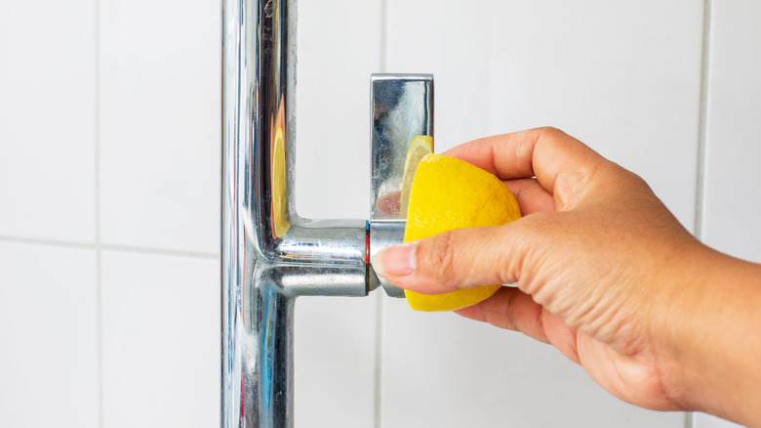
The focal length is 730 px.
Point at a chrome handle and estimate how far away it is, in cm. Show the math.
Location: (391, 154)
Endpoints: (376, 287), (405, 74)
Apparent size = sqrt((405 - 376)^2 + (287 - 74)^2) = 215 px
Physical size ≈ 9.3 cm
Distance = focal length * physical size / apparent size = 730 * 9.3 / 215 = 31.6 cm
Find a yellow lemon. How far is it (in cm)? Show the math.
Location: (451, 211)
Endpoints: (445, 309), (460, 160)
Apparent size = sqrt((460 - 445)^2 + (309 - 160)^2) = 150 px
Physical size ≈ 6.0 cm
Distance = focal length * physical size / apparent size = 730 * 6.0 / 150 = 29.2 cm
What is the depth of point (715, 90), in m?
0.397
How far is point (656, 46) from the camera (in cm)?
39.9
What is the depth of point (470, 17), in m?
0.417
